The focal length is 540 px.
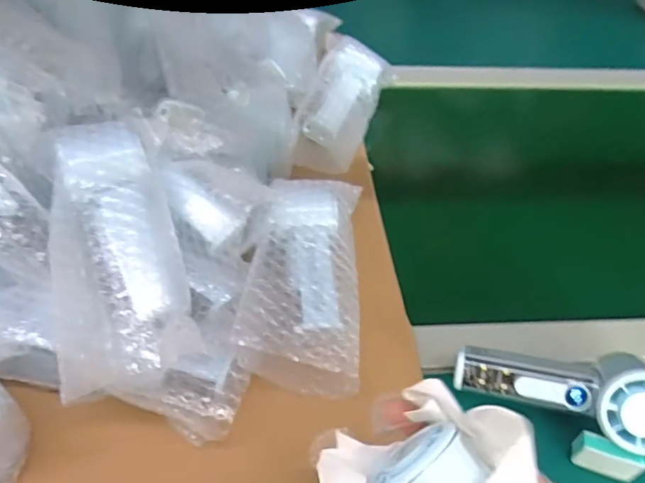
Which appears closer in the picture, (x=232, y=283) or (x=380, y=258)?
(x=232, y=283)

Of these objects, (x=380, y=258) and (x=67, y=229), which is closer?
(x=67, y=229)

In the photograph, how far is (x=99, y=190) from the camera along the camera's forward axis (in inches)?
14.15

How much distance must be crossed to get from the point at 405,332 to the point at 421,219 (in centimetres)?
102.6

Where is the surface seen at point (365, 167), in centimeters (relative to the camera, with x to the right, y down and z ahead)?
(4.8, -8.2, 59.8)

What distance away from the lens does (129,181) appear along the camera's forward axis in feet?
1.21

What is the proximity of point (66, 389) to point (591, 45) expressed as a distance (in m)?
1.25

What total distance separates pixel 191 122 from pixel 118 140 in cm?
6.3

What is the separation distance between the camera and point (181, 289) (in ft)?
1.24

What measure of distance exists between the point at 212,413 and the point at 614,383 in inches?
10.68

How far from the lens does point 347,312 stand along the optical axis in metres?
0.41

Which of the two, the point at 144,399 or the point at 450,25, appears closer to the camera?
the point at 144,399

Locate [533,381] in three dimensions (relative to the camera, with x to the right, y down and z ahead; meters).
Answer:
(0.151, 0.100, 0.386)

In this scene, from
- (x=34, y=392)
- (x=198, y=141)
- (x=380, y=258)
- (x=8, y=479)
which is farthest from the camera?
(x=380, y=258)

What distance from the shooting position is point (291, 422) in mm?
401

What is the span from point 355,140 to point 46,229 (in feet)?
1.15

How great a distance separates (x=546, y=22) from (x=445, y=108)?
0.30 meters

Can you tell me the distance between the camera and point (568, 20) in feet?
3.96

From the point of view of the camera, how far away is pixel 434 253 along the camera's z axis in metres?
1.45

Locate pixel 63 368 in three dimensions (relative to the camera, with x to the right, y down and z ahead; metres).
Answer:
(-0.161, 0.079, 0.335)

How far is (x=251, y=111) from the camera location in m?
0.56

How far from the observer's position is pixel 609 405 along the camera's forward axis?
36.5cm

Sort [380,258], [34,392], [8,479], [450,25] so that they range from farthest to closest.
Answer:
1. [450,25]
2. [380,258]
3. [34,392]
4. [8,479]
